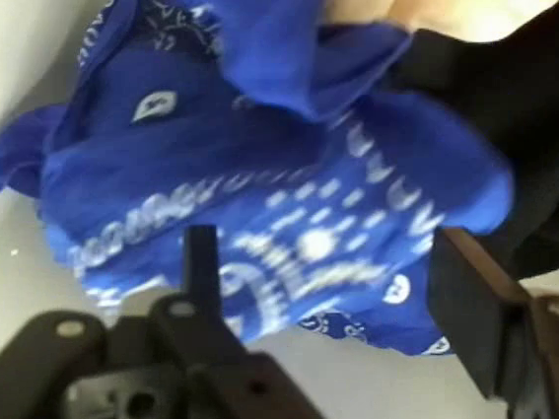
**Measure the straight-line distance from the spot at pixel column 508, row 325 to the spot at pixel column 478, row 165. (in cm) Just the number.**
7.3

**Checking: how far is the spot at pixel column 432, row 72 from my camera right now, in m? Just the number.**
0.256

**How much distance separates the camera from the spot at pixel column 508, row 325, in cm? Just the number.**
13.6

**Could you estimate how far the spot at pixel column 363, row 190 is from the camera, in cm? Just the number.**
20.0

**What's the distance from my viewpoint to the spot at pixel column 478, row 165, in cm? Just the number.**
20.0

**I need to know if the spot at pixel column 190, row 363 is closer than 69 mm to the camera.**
no

